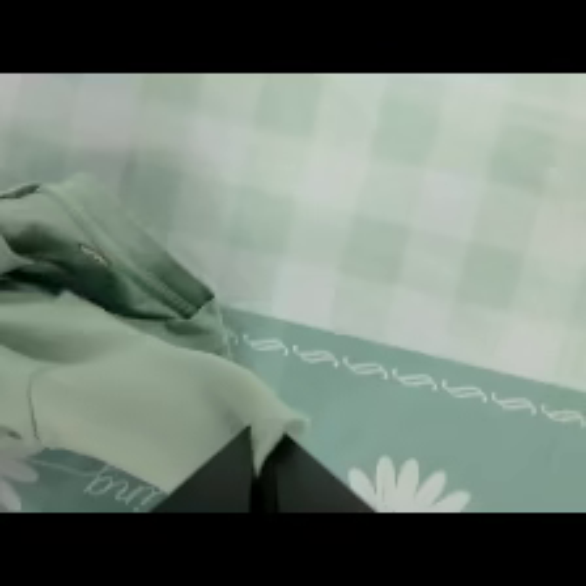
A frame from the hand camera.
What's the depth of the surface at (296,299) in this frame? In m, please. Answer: Approx. 0.421 meters
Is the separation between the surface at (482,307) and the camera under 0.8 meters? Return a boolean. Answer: True
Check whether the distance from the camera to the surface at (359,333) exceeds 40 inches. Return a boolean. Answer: False
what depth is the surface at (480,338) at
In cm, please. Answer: Approx. 42.2 centimeters
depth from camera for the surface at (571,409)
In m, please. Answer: Approx. 0.426 meters
